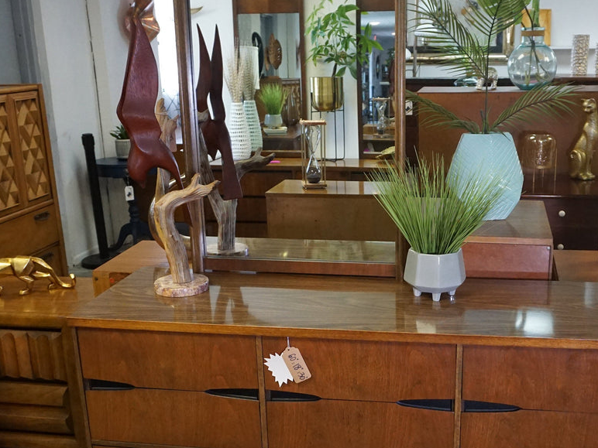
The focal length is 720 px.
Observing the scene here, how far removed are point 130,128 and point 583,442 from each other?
4.65 feet

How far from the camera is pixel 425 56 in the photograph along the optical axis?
667 centimetres

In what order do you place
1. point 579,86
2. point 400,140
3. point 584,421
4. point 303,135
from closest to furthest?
point 584,421
point 400,140
point 303,135
point 579,86

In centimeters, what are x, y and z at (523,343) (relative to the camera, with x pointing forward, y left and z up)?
(165, -53, -28)

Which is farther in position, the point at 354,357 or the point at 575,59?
the point at 575,59

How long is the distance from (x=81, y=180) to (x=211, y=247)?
306 cm

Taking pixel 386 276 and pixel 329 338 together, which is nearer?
pixel 329 338

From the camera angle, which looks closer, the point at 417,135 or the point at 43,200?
the point at 417,135

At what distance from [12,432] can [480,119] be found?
219cm

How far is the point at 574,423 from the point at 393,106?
39.1 inches

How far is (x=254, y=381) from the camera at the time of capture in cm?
185

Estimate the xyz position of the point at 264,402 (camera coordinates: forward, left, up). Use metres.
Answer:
(1.86, 0.09, -0.46)

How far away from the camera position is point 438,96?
312 centimetres

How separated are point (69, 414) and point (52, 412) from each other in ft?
0.22

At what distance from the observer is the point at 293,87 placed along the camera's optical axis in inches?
90.7

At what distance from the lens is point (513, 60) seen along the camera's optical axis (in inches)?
118

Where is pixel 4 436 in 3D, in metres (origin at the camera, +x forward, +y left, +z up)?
(2.71, 1.05, -0.77)

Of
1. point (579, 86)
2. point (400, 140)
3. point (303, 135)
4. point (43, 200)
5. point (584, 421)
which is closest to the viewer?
point (584, 421)

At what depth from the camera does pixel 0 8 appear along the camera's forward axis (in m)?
4.56

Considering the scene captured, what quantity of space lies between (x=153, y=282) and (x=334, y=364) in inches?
26.8

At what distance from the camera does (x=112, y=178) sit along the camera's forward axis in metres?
5.34

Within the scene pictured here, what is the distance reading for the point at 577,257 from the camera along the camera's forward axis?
7.81 feet

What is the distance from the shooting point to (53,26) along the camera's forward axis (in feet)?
15.7
